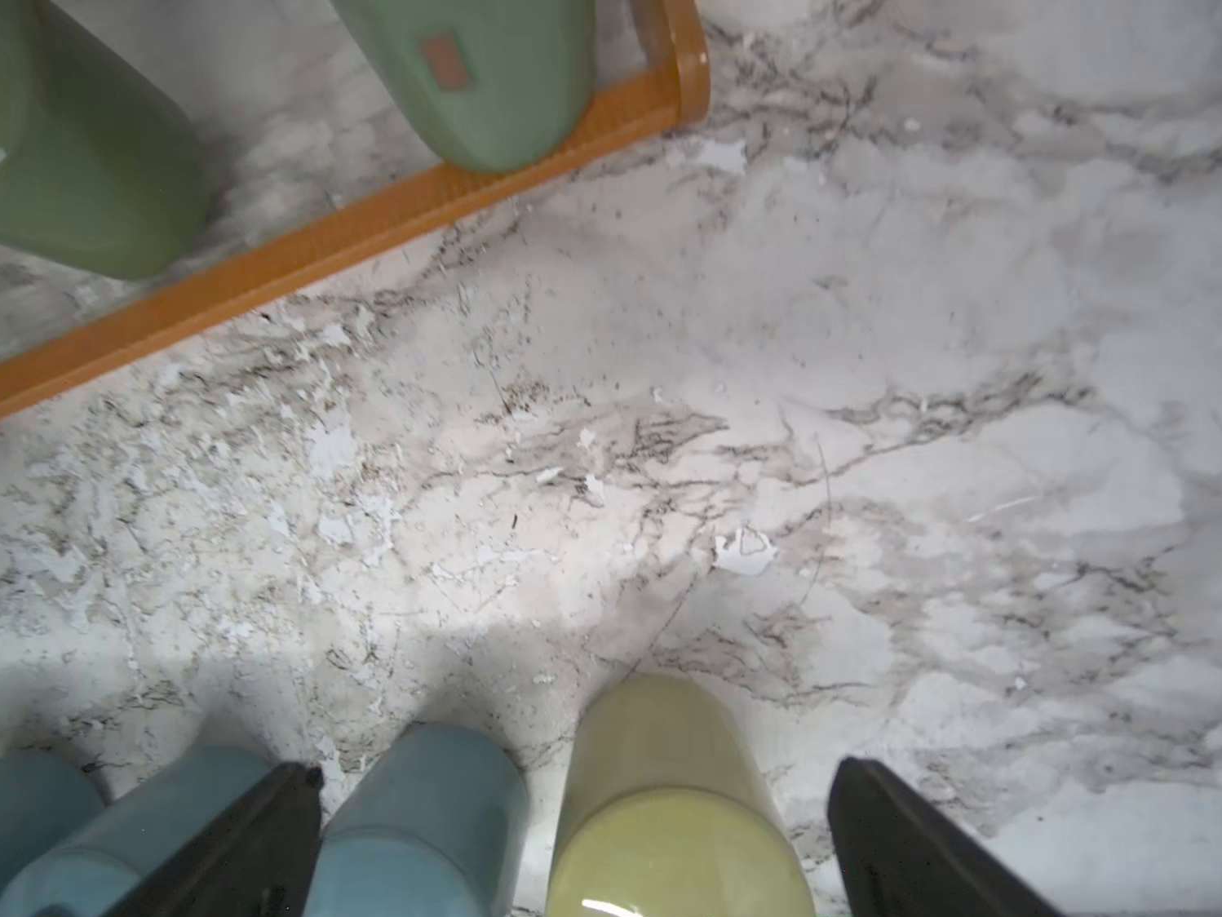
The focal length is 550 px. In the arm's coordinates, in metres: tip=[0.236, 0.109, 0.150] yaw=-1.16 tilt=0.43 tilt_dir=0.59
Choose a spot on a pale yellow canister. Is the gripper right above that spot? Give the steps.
Pale yellow canister: pixel (675, 885)
Where the gripper would land: (592, 594)
Offset right in the image ≈ 0.027 m
Offset up in the image ≈ -0.054 m
Image right, in the arm's axes = (cos(yaw), sin(yaw)) = (cos(-1.16), sin(-1.16)) = (0.399, -0.917)
Image up, in the arm's axes = (-sin(yaw), cos(yaw)) = (0.917, 0.399)
Move = offset right × image right + offset up × image up = 0.027 × (0.399, -0.917) + (-0.054) × (0.917, 0.399) = (-0.039, -0.046) m
Target = tip + move = (0.236, 0.109) + (-0.039, -0.046) = (0.197, 0.063) m
Length of the move = √((-0.039)² + (-0.046)²) = 0.060 m
Lined up (within 0.02 m)? 0.060 ≥ 0.02, so no
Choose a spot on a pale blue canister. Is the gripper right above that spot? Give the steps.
Pale blue canister: pixel (93, 868)
Where the gripper would land: (592, 594)
Offset right in the image ≈ -0.167 m
Offset up in the image ≈ -0.075 m
Image right, in the arm's axes = (cos(yaw), sin(yaw)) = (cos(-1.16), sin(-1.16)) = (0.399, -0.917)
Image up, in the arm's axes = (-sin(yaw), cos(yaw)) = (0.917, 0.399)
Move = offset right × image right + offset up × image up = -0.167 × (0.399, -0.917) + (-0.075) × (0.917, 0.399) = (-0.135, 0.123) m
Target = tip + move = (0.236, 0.109) + (-0.135, 0.123) = (0.101, 0.232) m
Length of the move = √((-0.135)² + 0.123²) = 0.183 m
Lined up (within 0.02 m)? 0.183 ≥ 0.02, so no
